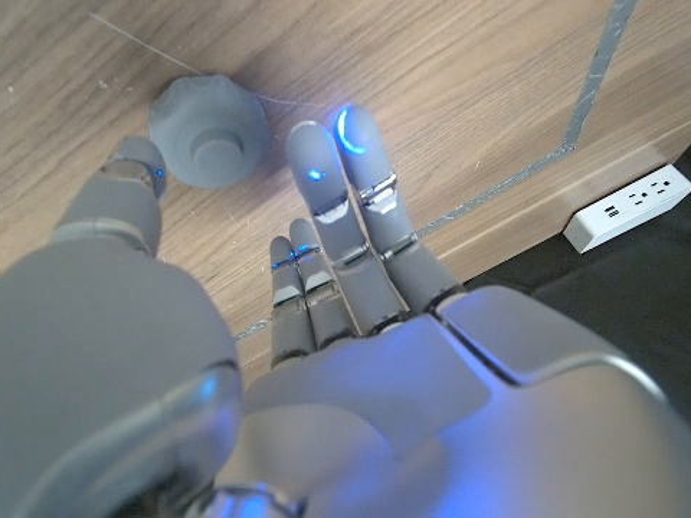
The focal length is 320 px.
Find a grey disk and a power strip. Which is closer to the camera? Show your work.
Grey disk: at (210, 133), depth ≈ 15.6 cm
Power strip: at (632, 206), depth ≈ 46.4 cm
Compare the depths: 15.6 < 46.4
Closer: grey disk
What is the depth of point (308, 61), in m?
0.167
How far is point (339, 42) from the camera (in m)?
0.165
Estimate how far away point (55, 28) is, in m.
0.123
